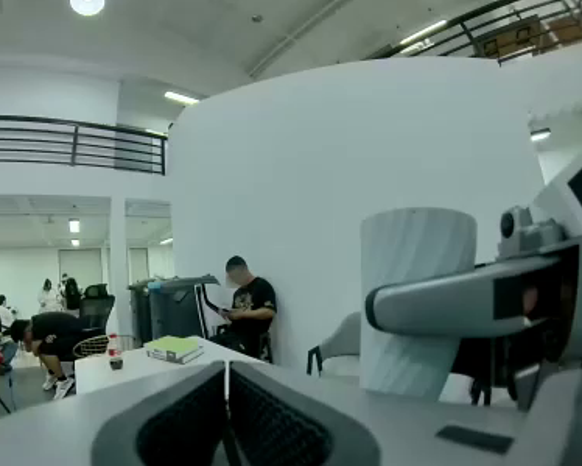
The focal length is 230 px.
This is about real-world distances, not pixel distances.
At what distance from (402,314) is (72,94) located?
495.4 centimetres

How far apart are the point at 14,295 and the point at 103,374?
278.77 inches

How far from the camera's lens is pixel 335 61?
530.8 centimetres

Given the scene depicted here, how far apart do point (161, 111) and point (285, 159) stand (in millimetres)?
4813

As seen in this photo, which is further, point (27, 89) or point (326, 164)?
point (27, 89)

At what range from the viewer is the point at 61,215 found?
3.042m

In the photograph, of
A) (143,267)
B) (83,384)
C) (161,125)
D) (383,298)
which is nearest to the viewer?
(383,298)

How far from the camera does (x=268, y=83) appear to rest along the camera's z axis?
81.75 inches

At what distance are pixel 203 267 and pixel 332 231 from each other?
1739mm

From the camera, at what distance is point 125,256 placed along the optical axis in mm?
2769

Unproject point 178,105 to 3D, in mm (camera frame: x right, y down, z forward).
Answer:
(-2706, -3363, 5161)

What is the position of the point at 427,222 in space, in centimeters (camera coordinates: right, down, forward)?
(7.5, -0.6, 12.9)

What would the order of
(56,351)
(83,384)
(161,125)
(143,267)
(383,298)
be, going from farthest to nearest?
(143,267) → (161,125) → (56,351) → (83,384) → (383,298)

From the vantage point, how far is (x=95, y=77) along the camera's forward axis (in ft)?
9.477

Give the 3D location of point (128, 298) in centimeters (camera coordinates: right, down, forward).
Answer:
(-223.0, 92.6, 267.6)

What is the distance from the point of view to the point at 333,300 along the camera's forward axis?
163.4 cm

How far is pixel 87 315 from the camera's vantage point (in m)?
1.893

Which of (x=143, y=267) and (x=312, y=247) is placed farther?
(x=143, y=267)

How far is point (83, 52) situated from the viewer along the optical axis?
2.488 m

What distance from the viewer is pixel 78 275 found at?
4796 mm

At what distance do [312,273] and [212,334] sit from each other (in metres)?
1.112

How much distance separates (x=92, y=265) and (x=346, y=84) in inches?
287.71
